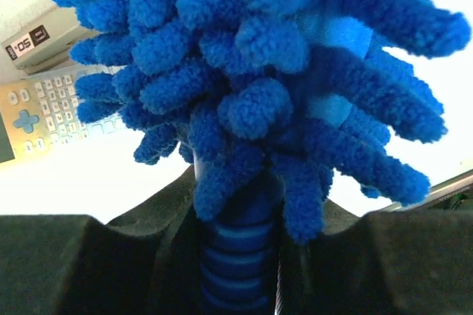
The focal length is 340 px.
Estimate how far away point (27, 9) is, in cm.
31.9
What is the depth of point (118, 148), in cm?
33.3
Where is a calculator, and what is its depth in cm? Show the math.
Location: (24, 118)
Opposite edges: (31, 76), (52, 147)
Apparent size = √((52 − 31)² + (147 − 76)²) = 74 px
True size ≈ 6.8 cm
Depth = focal length × true size ÷ apparent size = 340 × 6.8 ÷ 74 = 31.2 cm
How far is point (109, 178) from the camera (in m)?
0.332
